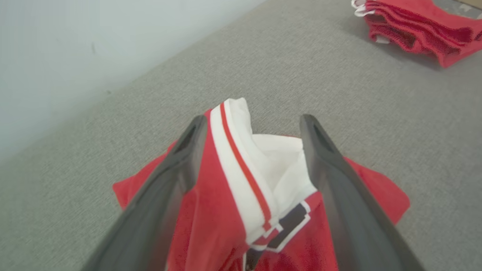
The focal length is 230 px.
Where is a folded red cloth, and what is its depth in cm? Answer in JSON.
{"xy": [420, 25], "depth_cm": 27.3}
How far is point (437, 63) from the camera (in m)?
0.296
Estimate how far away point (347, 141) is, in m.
0.237
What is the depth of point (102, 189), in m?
0.224
